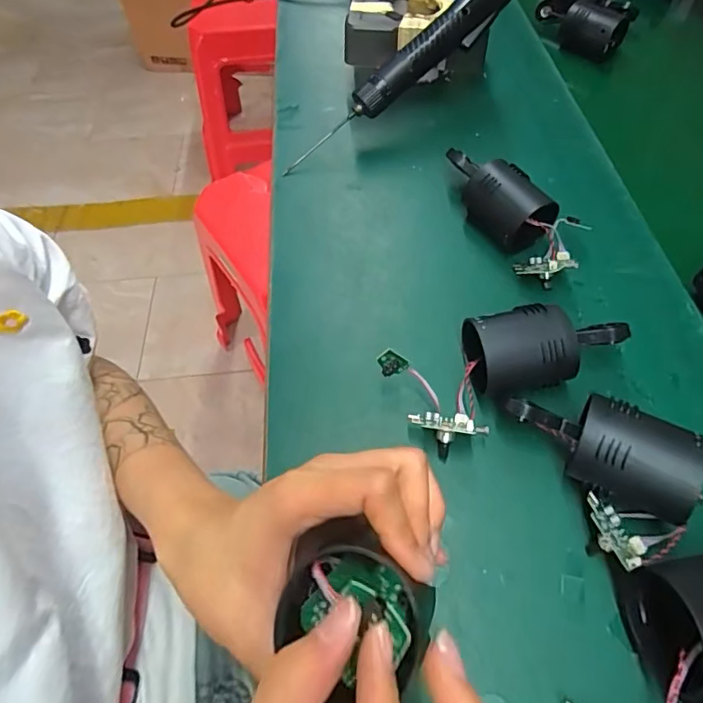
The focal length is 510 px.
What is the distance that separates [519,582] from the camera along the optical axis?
0.331 meters

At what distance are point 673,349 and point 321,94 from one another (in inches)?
17.34

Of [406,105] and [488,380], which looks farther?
[406,105]

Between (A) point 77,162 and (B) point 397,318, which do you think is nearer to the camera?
(B) point 397,318

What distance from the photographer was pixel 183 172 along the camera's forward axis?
159.8 cm

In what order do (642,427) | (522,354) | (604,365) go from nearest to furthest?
(642,427)
(522,354)
(604,365)

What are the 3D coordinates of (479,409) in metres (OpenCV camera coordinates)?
(0.089, 0.036, 0.365)

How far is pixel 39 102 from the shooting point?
6.218 ft

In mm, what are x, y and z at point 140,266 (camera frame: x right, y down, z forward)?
(-578, -248, 1424)

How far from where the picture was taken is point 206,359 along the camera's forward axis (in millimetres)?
1271

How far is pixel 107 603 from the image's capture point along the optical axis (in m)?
0.313

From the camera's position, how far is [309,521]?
22.5cm

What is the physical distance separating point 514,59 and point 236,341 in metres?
0.900

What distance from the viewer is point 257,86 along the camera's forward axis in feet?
5.890

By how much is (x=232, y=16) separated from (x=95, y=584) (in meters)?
1.262

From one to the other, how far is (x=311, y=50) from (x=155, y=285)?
3.033 feet

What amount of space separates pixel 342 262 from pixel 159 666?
303 millimetres

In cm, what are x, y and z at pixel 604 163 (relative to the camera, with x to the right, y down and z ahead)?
(25.9, -19.4, 48.9)

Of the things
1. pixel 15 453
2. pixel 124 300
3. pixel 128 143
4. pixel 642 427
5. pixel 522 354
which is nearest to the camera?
pixel 15 453

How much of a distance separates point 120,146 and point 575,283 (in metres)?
1.683

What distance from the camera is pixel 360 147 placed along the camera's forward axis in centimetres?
51.6

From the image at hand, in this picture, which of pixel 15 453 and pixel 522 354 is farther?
pixel 522 354

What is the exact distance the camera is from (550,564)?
1.093ft
